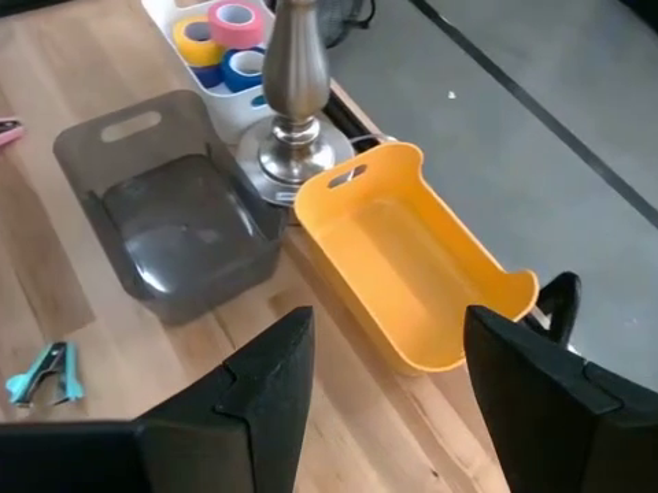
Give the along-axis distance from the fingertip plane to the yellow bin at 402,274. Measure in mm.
About 317 mm, forward only.
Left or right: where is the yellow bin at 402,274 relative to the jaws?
Right for the yellow bin at 402,274.
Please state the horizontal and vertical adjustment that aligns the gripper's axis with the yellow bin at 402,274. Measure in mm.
It's 37 mm right and 130 mm down in the gripper's frame.
